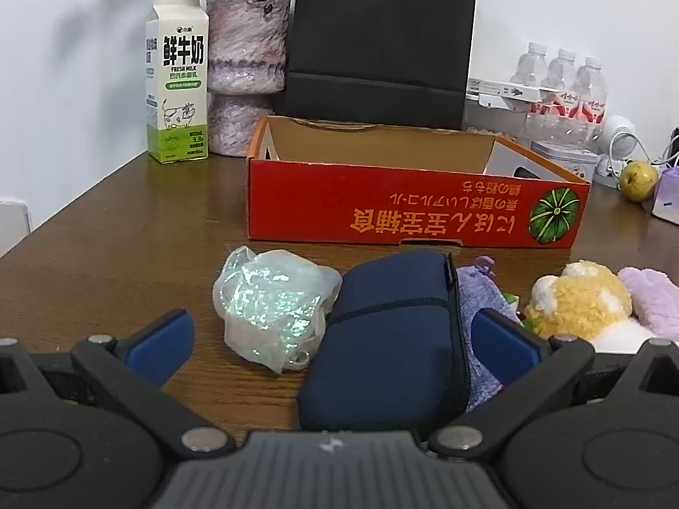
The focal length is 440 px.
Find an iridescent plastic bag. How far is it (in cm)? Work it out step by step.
Location: (270, 305)
Edges: (213, 285), (325, 328)
Size in pixels = sqrt((325 - 213)^2 + (328 - 285)^2) = 120 px
Physical size ≈ 6.2 cm
Distance = focal length * physical size / size in pixels = 440 * 6.2 / 120 = 22.7 cm
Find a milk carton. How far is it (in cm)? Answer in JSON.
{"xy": [177, 78], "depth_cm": 54.6}
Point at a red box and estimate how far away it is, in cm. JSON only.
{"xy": [412, 204], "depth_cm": 36.9}
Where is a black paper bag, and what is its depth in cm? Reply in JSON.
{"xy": [382, 32], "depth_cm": 57.8}
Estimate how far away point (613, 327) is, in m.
0.189
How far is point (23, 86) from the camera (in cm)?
68.8
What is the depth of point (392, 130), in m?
0.579
